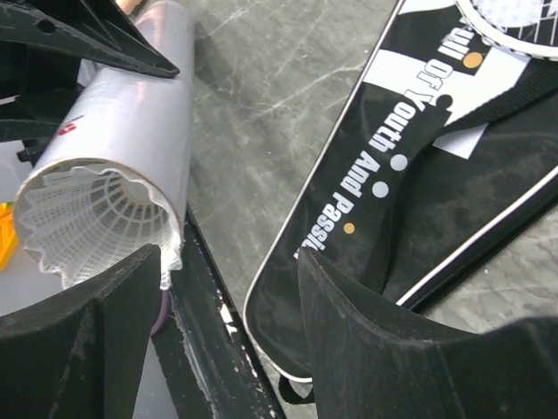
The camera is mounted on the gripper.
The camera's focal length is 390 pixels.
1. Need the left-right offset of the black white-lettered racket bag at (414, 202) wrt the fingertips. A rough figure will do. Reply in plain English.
I'd say 5 in right.
